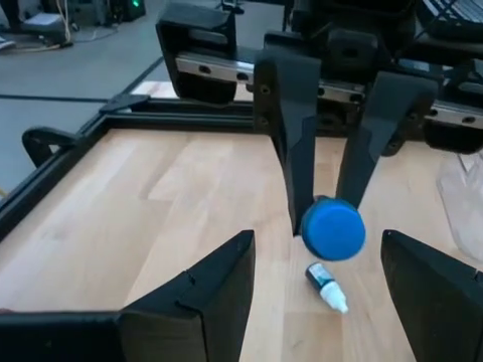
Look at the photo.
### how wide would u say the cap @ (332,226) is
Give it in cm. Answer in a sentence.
The real-world width of the cap @ (332,226) is close to 1.9 cm.

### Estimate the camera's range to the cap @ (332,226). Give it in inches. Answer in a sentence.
The estimated depth of the cap @ (332,226) from the camera is 3.8 in.

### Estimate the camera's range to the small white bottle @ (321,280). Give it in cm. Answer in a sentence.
Looking through the camera, the small white bottle @ (321,280) is about 28.2 cm away.

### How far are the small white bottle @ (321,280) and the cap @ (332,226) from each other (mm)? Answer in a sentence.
As the crow flies, the small white bottle @ (321,280) to the cap @ (332,226) is 198 mm.

